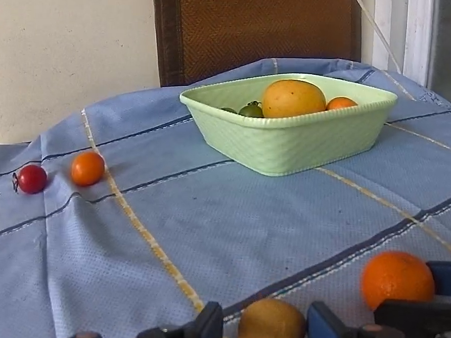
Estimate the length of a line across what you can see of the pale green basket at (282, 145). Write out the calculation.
Actual size: about 18.1 cm
Opposite edges: (203, 137), (393, 105)
Apparent size = sqrt((393 - 203)^2 + (137 - 105)^2) = 193 px
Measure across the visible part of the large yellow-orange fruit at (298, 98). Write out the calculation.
Actual size: about 6.1 cm
Opposite edges: (261, 98), (324, 98)
Apparent size = 324 - 261 = 63 px
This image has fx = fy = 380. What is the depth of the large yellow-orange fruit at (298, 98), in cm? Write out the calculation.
Depth = focal length * actual size / apparent size = 380 * 6.1 / 63 = 36.8 cm
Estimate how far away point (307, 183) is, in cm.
29.2
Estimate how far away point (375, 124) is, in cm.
32.7
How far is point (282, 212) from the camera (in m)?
0.257
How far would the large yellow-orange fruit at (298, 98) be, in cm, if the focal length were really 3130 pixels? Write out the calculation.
Depth = focal length * actual size / apparent size = 3130 * 6.1 / 63 = 303.1 cm
